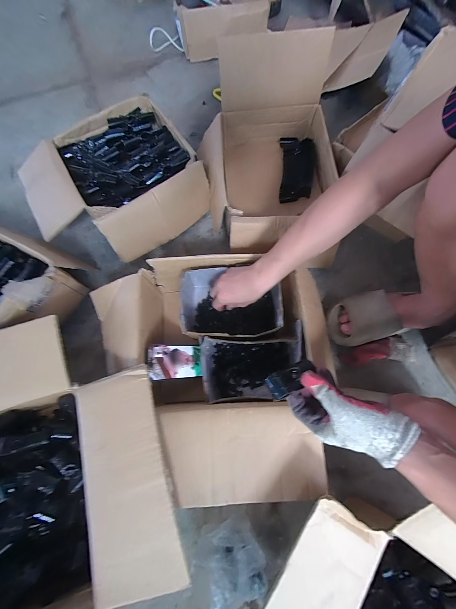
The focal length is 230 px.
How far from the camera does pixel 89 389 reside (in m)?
0.400

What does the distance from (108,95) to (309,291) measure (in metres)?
1.164

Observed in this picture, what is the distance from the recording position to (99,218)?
55.0 centimetres

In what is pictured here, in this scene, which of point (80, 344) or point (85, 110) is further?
point (85, 110)

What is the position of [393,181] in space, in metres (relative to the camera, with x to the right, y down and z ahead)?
(0.226, -0.168, 0.320)

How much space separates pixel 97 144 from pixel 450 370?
104.2 cm

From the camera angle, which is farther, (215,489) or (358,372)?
(358,372)

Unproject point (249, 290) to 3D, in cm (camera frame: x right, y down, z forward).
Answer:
(4.1, -2.8, 45.2)

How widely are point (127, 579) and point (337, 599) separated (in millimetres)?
280

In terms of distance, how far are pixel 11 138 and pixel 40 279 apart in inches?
30.27

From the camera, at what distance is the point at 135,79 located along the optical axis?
0.955 meters

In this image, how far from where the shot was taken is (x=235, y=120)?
652 millimetres

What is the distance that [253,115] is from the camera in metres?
0.644

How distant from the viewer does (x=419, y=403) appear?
0.412m

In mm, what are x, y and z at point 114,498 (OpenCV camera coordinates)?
(-166, 284, 343)

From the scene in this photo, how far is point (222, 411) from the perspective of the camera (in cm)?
39.1

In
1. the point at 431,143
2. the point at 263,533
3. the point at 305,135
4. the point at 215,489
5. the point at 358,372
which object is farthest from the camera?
the point at 305,135

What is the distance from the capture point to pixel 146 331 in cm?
46.4

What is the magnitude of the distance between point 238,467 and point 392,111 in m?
0.746

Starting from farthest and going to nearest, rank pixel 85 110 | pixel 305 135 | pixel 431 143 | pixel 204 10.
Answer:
pixel 85 110 → pixel 204 10 → pixel 305 135 → pixel 431 143

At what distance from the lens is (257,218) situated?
0.520 meters

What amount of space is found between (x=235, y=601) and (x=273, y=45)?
3.472ft

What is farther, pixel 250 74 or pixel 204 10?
pixel 204 10
